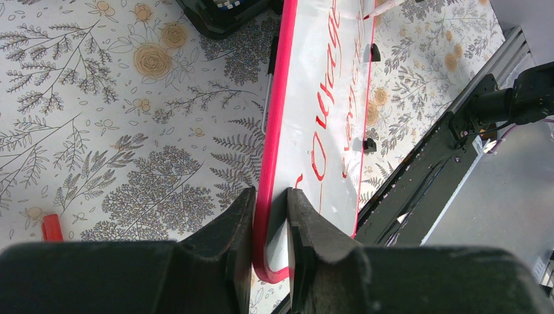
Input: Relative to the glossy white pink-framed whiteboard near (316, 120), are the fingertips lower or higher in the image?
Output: The fingertips are lower in the image.
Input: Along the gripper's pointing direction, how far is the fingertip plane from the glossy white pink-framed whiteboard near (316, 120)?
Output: 0.056 meters along the approach axis.
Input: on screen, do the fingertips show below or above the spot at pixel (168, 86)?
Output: The fingertips appear below the spot at pixel (168, 86) in the picture.
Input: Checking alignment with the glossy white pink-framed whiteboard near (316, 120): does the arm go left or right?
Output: Hmm, right.
